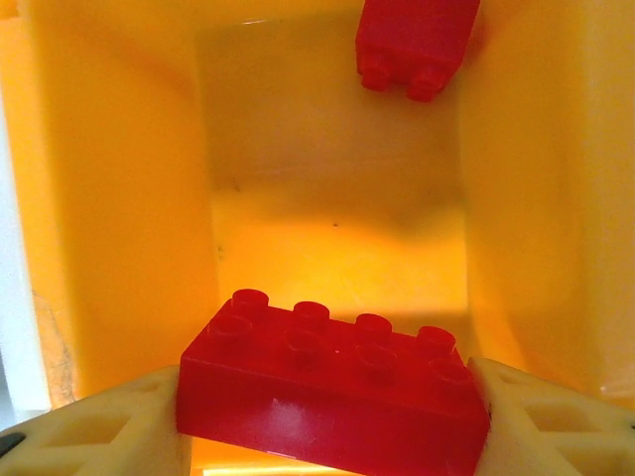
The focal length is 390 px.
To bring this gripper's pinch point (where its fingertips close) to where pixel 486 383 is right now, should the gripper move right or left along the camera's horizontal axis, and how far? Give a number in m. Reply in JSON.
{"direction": "right", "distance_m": 0.034}

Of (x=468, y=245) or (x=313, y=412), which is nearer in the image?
(x=313, y=412)

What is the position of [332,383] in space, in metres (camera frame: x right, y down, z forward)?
(0.003, 0.030, 0.079)

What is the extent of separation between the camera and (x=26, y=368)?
0.18m

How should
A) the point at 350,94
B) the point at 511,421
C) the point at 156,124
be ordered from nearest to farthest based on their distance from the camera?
the point at 511,421
the point at 156,124
the point at 350,94

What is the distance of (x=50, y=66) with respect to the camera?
84 millimetres

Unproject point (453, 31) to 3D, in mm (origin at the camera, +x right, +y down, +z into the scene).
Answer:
(40, -61, 114)

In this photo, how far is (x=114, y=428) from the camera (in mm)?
66

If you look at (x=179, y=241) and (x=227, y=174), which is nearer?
(x=179, y=241)

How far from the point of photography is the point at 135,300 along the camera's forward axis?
10.5cm

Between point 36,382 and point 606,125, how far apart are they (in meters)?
0.23

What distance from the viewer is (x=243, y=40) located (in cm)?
14.7

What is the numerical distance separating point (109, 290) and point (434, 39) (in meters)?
0.12

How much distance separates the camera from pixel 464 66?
13.6 centimetres

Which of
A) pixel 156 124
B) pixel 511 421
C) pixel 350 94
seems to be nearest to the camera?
pixel 511 421

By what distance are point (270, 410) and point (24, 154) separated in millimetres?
75

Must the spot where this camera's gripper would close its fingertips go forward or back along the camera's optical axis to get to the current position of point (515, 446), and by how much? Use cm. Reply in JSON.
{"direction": "back", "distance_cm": 3.0}

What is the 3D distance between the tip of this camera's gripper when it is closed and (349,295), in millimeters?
64

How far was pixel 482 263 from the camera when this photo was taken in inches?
5.36

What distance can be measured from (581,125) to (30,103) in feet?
0.37

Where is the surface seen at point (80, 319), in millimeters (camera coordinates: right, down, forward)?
(-54, 19, 87)

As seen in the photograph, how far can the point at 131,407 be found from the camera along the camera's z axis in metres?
0.07

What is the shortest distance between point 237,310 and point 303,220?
0.06m

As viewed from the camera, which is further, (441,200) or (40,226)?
(441,200)

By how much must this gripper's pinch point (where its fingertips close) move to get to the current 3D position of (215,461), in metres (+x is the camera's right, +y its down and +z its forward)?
(-0.034, 0.035, 0.028)

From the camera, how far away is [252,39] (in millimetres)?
147

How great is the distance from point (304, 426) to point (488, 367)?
0.140ft
